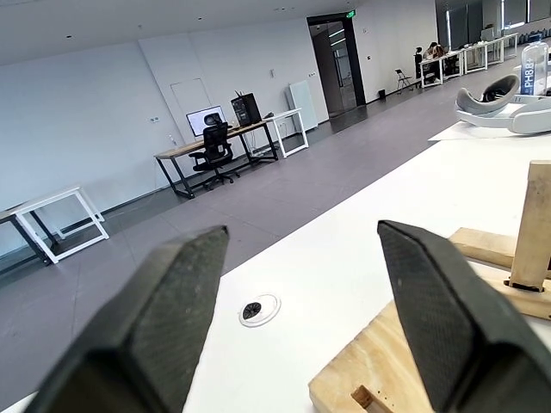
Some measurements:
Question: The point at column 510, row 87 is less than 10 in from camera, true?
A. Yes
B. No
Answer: B

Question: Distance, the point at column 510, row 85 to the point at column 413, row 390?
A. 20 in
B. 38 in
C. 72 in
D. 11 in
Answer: B

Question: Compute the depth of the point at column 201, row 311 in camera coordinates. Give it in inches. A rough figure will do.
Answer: 3 in

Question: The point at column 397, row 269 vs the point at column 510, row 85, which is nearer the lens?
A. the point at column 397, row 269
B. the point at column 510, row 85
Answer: A

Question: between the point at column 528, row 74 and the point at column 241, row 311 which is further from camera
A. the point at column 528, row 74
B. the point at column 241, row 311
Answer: A

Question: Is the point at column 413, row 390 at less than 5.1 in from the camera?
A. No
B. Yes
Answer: A

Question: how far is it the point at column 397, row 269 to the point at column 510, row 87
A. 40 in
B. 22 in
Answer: A

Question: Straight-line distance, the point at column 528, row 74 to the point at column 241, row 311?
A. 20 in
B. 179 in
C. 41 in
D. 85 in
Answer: C

